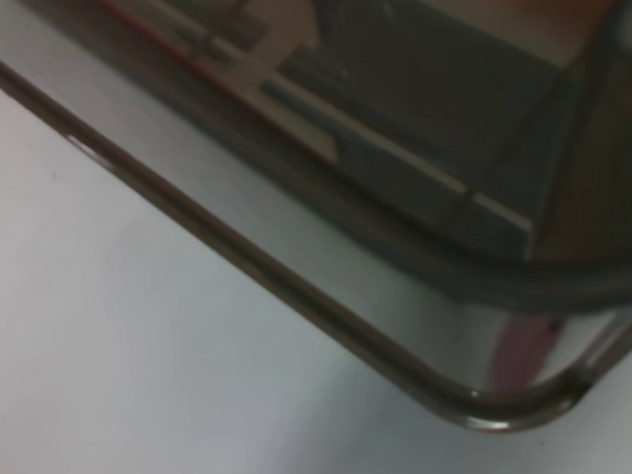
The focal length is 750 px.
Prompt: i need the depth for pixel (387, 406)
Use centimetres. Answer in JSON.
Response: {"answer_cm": 32.6}

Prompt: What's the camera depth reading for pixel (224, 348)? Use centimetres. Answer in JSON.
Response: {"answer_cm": 34.0}

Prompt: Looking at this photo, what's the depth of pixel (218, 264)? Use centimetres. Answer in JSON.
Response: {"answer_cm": 34.9}

